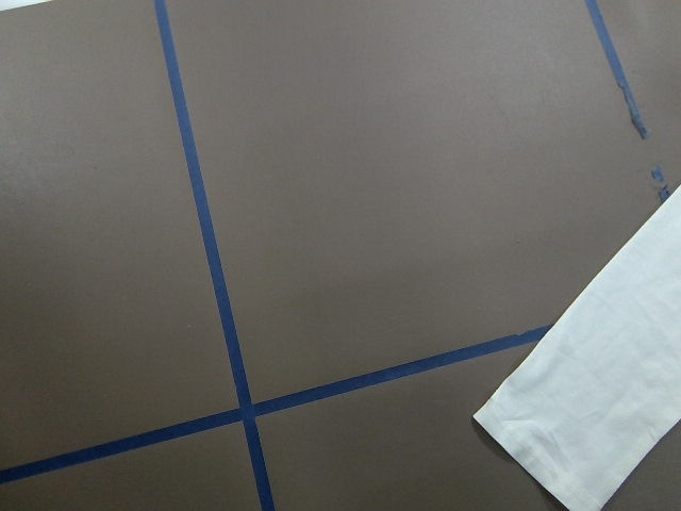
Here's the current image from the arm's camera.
Operator: Distance of point (178, 147) from the lens (inches)? Leave out the unit.
Robot: 17.0
Operator: Which one is closer up, point (202, 471) or point (283, 84)?
Robot: point (202, 471)
Operator: Say the depth of point (549, 449). [inches] Leave out the unit.
Robot: 15.7
Operator: how far away is point (414, 342) from point (549, 449)
[inches] Leave out the unit.
Robot: 5.4
Operator: Quick one: depth of point (429, 372) (inches)? Leave out the unit.
Robot: 16.0
Operator: Checking: how far is point (607, 335) from my camera right now (inches)? Leave out the unit.
Robot: 16.5
Operator: How far from the camera would you say point (414, 342) is (inches)? Leave out the unit.
Robot: 16.2
